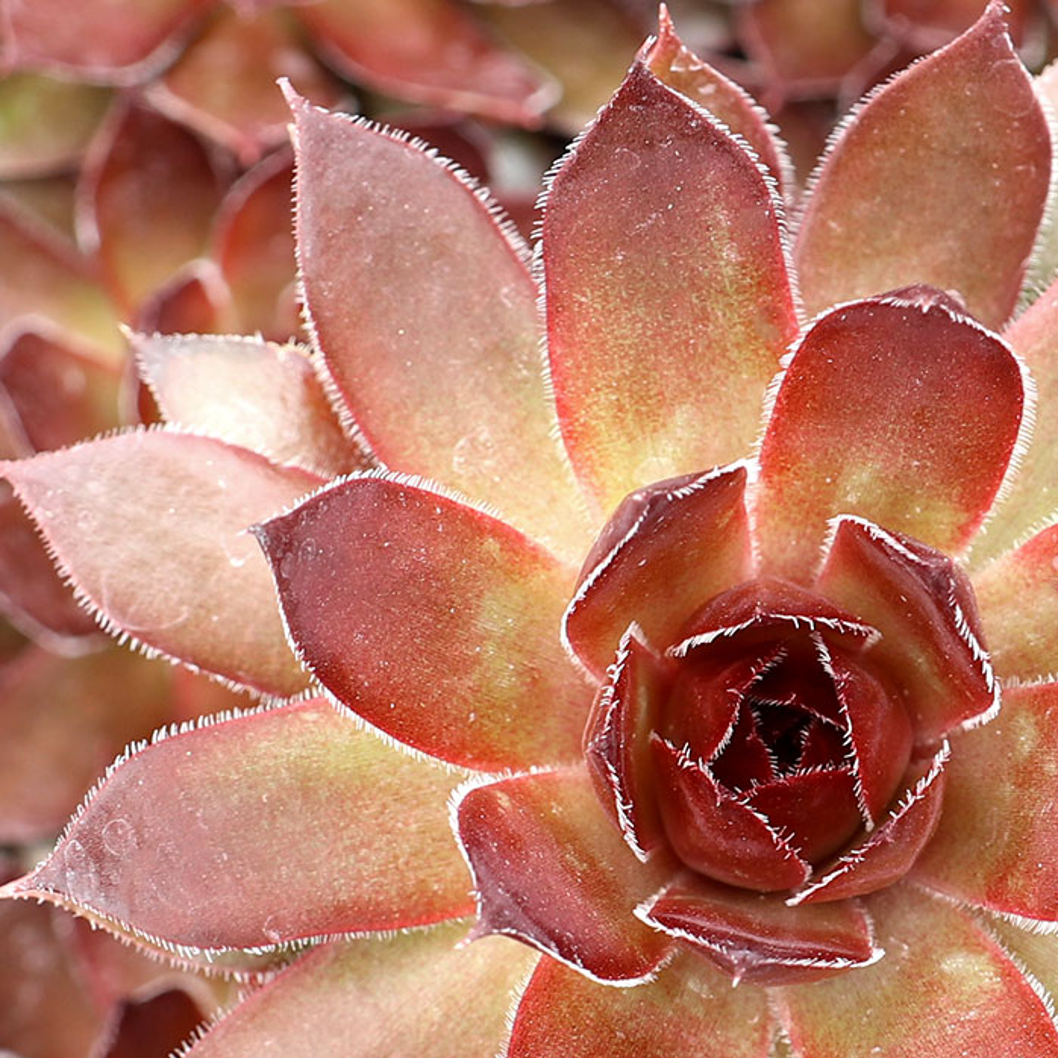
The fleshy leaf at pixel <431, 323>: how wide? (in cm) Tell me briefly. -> 1.2 centimetres
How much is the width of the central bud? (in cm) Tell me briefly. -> Roughly 1.5 centimetres.
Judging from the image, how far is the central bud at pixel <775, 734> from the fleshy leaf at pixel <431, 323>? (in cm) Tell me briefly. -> Somewhere around 2.8 centimetres.
